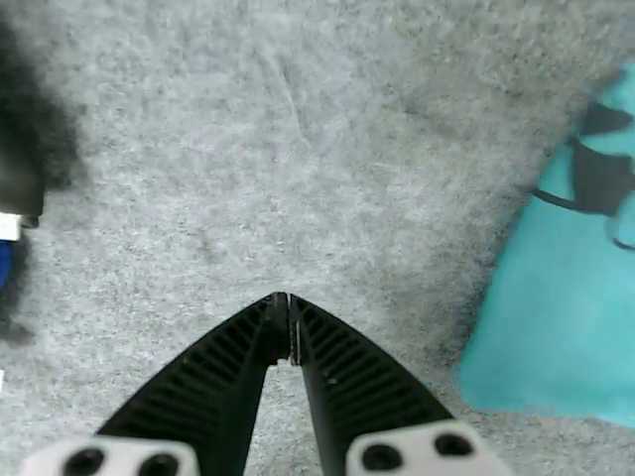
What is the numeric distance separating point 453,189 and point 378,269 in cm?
4.5

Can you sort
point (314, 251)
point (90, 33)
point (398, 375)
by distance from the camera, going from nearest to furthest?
point (398, 375) < point (90, 33) < point (314, 251)

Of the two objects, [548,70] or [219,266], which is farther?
[219,266]

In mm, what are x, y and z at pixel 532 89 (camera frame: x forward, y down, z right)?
(159, -50, 79)

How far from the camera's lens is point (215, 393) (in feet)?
0.300

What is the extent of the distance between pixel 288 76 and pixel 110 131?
69mm

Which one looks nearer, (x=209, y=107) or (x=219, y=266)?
(x=209, y=107)

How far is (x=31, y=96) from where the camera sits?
162mm

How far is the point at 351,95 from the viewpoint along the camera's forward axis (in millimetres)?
160

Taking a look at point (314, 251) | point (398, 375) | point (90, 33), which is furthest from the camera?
point (314, 251)

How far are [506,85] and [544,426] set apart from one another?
178 millimetres

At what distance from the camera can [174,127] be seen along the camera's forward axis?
0.547ft

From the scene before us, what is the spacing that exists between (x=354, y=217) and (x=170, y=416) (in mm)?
115

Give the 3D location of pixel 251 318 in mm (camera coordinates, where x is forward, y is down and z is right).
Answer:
(121, 23, -15)

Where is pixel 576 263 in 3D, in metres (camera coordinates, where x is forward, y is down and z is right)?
(0.174, 0.012, 0.104)

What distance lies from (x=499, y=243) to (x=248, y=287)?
4.25 inches

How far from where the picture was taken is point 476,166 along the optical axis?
0.172 metres

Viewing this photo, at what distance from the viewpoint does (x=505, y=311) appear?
0.193 m

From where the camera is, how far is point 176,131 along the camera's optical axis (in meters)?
0.167

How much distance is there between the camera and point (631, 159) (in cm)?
15.4

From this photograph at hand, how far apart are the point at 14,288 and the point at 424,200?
0.182 metres

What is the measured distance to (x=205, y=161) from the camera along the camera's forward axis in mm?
172

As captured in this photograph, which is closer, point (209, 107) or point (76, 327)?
point (209, 107)
